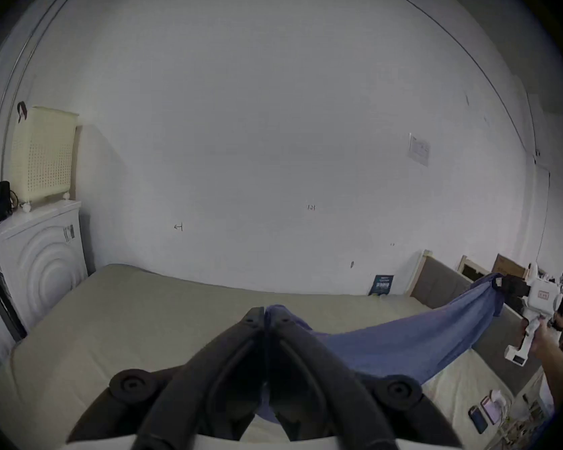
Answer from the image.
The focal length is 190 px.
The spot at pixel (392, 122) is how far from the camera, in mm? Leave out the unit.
889
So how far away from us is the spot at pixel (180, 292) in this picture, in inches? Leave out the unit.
30.4
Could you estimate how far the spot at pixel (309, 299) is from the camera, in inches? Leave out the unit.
38.2
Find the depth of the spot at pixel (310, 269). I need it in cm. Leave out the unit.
102.7
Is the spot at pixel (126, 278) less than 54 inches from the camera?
yes
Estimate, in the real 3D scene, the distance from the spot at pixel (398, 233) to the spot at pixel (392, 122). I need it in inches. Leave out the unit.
26.7
